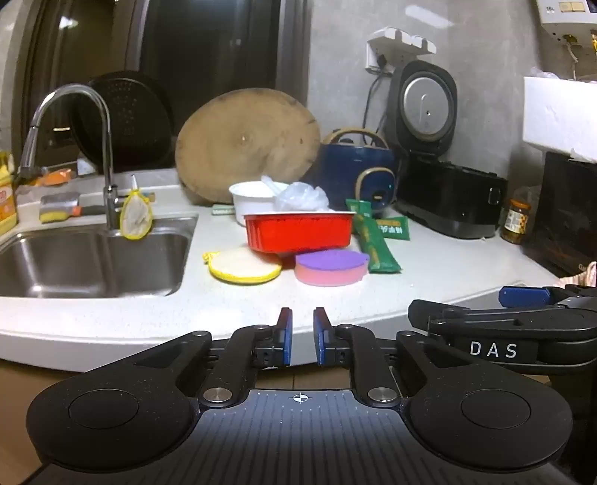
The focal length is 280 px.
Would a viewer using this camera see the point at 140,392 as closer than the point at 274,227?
Yes

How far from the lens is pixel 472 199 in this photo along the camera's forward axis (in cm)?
56.4

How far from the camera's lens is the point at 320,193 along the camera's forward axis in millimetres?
516

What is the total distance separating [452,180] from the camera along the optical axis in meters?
0.578

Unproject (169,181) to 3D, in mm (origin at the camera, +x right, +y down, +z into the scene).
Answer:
(-372, -184, 726)

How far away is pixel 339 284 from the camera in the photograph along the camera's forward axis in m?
0.390

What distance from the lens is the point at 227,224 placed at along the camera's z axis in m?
0.616

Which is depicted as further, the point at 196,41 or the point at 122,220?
the point at 196,41

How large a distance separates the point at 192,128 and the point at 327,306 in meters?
0.610

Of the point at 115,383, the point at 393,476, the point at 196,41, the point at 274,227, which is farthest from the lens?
the point at 196,41

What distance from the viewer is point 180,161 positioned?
0.682 meters

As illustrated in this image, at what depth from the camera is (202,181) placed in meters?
0.695

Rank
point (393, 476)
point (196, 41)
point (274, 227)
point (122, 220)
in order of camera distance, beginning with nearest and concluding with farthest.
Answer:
point (393, 476) → point (274, 227) → point (122, 220) → point (196, 41)

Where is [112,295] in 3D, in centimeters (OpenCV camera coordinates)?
(-51.4, 13.7, 63.7)

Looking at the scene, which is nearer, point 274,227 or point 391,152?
point 274,227

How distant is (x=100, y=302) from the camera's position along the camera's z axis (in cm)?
30.2

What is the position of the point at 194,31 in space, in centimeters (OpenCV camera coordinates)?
(-33.2, -67.8, 64.7)

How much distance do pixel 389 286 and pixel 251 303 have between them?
0.201m

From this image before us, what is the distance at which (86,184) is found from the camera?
652mm

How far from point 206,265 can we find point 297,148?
0.440m

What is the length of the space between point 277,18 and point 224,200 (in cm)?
63.7

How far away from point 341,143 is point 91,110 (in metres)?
0.668

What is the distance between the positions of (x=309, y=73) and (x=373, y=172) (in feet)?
1.267
